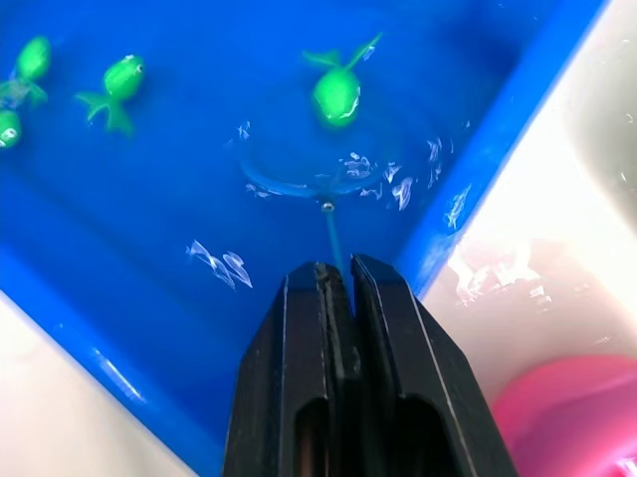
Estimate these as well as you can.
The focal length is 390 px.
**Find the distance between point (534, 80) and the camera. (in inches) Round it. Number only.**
4

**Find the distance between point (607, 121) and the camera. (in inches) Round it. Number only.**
7

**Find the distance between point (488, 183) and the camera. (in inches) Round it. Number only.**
4

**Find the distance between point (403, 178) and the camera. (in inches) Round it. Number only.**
7

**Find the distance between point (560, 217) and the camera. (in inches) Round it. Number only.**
7

